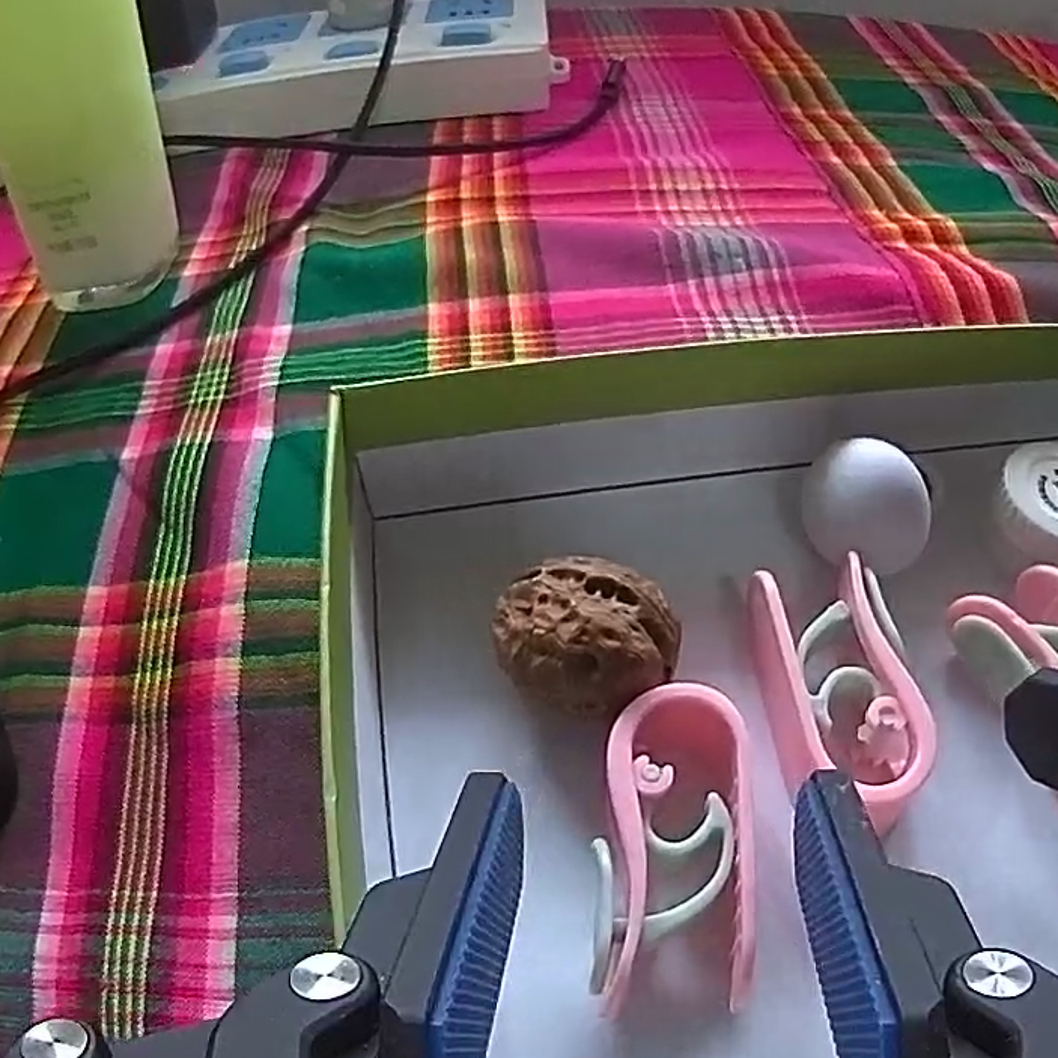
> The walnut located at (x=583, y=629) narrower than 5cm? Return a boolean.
True
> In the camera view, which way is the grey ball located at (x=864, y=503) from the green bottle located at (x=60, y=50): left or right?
right
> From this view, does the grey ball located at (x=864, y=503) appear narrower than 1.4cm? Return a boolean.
False
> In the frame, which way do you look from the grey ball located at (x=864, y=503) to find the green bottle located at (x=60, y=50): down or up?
up
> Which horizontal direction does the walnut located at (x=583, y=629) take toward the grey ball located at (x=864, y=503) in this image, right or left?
right
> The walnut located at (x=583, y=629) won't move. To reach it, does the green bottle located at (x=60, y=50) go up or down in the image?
down
